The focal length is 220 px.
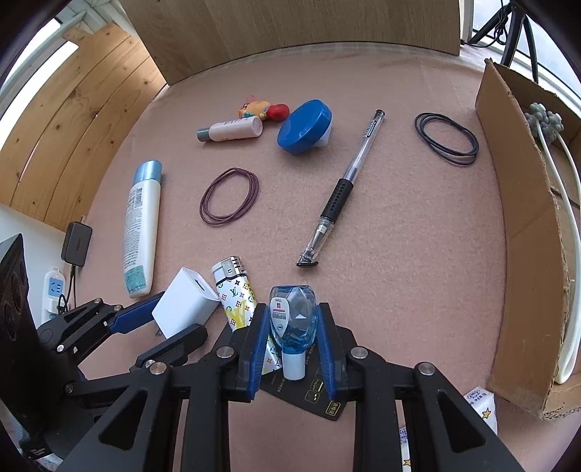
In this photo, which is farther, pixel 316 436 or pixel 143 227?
pixel 143 227

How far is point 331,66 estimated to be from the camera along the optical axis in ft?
0.648

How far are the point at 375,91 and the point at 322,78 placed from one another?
0.214ft

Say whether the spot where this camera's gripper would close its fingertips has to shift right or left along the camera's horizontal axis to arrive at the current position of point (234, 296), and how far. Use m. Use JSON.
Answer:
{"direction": "left", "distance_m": 0.038}

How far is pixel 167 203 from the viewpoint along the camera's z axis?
0.202m

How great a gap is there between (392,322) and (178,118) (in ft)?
1.171

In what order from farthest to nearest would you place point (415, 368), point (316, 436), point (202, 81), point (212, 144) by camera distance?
1. point (202, 81)
2. point (212, 144)
3. point (316, 436)
4. point (415, 368)

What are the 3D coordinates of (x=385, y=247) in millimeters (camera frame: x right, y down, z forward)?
(59, -3, 132)

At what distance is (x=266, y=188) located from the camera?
16.9 cm

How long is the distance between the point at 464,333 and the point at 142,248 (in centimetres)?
25.5

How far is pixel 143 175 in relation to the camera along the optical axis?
0.619 feet

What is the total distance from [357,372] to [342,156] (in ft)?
0.480

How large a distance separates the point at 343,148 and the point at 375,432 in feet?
0.577

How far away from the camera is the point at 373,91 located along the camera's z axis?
16.9 centimetres

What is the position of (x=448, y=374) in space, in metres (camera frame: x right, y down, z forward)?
(0.097, 0.075, 0.098)

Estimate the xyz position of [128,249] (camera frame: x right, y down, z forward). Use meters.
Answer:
(-0.153, -0.002, 0.169)

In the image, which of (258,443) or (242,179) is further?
(242,179)

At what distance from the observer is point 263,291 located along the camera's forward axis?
147 mm

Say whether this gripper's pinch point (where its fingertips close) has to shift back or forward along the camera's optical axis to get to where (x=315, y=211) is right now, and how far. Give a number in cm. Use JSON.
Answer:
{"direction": "forward", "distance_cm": 2.3}

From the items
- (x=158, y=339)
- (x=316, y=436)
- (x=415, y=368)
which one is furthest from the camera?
(x=158, y=339)

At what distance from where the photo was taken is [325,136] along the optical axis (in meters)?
0.154

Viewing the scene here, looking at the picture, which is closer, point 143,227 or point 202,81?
point 143,227

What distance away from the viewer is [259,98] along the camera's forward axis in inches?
8.27

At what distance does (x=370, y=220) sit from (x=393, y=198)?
2.4 centimetres

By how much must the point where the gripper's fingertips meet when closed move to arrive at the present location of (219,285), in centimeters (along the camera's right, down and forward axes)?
(-5.0, -1.4, 1.7)

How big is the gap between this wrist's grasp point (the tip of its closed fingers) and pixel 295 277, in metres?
0.024

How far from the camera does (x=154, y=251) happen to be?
0.582 feet
